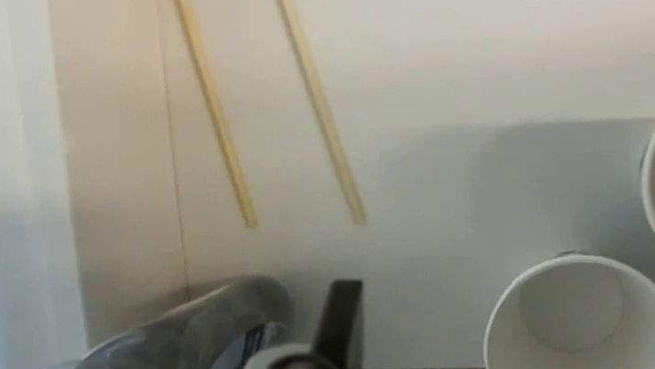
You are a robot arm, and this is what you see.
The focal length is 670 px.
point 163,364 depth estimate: 0.310 m.
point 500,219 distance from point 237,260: 0.177 m.
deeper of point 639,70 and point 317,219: Point 317,219.
